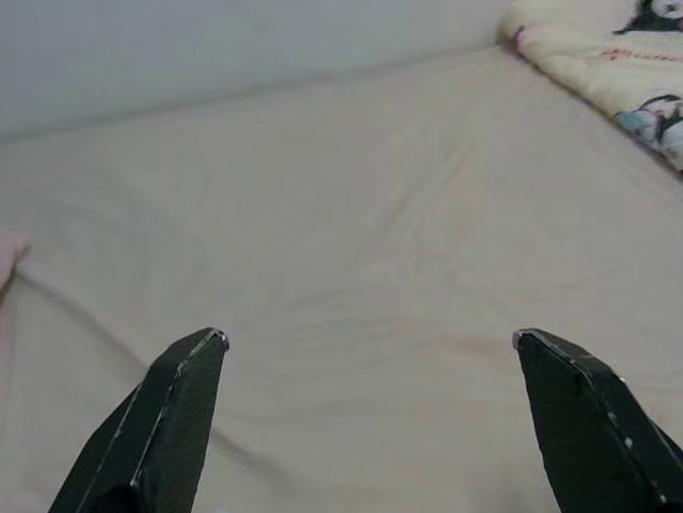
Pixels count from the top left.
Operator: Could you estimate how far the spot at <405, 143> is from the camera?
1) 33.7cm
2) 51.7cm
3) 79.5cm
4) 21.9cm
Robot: 3
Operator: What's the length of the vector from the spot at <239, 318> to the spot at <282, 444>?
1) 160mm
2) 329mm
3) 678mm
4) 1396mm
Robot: 1
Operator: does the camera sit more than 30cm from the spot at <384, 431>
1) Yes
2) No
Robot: 1
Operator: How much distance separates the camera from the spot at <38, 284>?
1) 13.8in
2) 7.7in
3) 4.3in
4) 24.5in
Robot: 4
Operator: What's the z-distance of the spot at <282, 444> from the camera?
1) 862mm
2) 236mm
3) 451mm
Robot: 3
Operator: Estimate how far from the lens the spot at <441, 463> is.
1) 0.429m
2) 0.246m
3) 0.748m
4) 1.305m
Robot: 1
